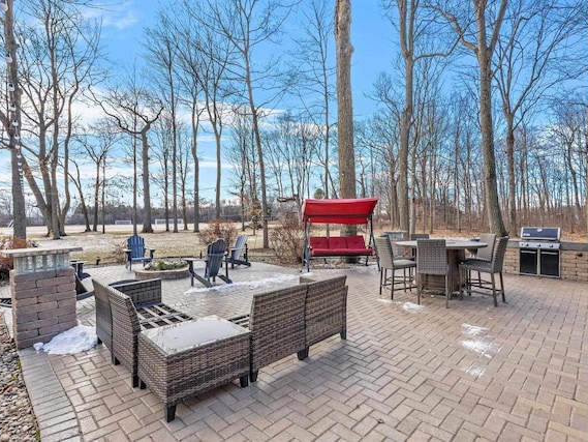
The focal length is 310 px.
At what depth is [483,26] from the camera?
770 cm

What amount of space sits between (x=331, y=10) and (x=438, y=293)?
43.0 feet

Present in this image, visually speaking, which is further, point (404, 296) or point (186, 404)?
point (404, 296)

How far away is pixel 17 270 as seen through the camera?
3.08 meters

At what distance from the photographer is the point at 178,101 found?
20535 mm

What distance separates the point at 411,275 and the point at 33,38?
56.8 ft

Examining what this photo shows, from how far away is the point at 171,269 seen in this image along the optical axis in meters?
6.80

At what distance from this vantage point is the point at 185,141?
26011mm

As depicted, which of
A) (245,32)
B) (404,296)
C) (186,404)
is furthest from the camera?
(245,32)

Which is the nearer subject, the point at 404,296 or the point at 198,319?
the point at 198,319

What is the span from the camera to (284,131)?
25.7 m

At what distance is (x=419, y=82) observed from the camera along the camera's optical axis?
573 inches

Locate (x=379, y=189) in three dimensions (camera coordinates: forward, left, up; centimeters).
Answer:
(2957, -833, 299)

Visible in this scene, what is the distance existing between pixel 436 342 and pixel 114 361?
10.2 feet

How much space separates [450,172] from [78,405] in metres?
25.4

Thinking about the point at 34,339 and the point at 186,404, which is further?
the point at 34,339

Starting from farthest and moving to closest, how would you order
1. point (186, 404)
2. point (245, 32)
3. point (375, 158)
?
point (375, 158)
point (245, 32)
point (186, 404)

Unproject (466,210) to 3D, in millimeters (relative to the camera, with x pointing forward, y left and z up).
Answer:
(24328, -13821, 820)

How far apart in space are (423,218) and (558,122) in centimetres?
931

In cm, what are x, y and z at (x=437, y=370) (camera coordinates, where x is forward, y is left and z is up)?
(258, -122, -126)

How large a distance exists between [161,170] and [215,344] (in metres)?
27.6

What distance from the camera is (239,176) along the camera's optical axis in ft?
91.4

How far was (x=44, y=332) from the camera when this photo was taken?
323 centimetres
